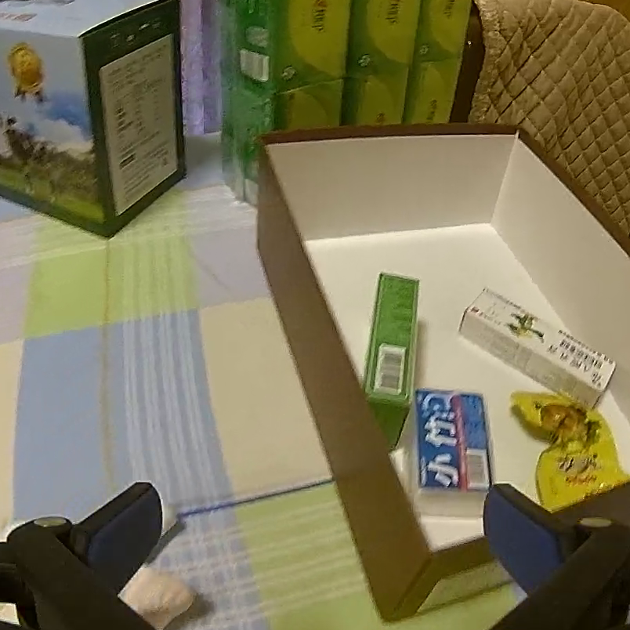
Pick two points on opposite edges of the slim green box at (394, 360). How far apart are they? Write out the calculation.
Physical size ≈ 3.2 cm
Endpoints: (366, 359), (415, 362)
Size in the image = √((415 - 366)² + (362 - 359)²) = 49 px
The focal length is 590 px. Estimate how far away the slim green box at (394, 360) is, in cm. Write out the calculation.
Depth = focal length · physical size / size in the image = 590 · 3.2 / 49 = 38.5 cm
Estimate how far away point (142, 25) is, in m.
0.42
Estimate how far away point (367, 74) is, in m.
0.50
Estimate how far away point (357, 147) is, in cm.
46.7
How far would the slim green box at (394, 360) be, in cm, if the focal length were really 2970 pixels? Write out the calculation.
Depth = focal length · physical size / size in the image = 2970 · 3.2 / 49 = 194.0 cm
